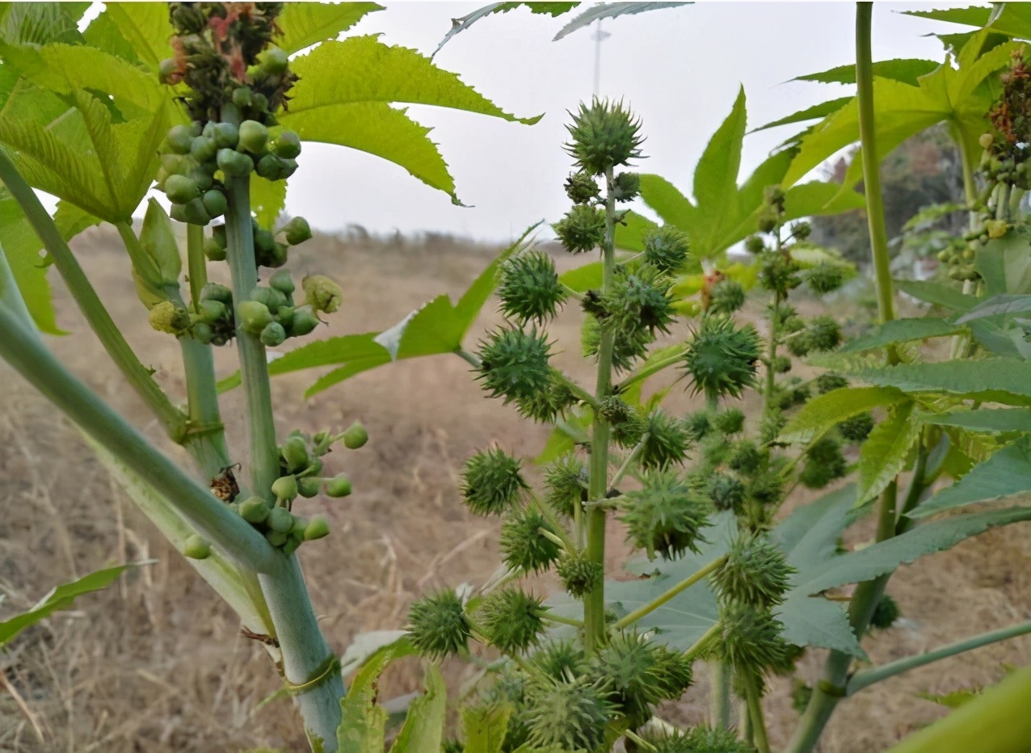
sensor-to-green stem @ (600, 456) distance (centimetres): 31.2
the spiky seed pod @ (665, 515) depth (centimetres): 27.4
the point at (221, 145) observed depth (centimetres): 27.5
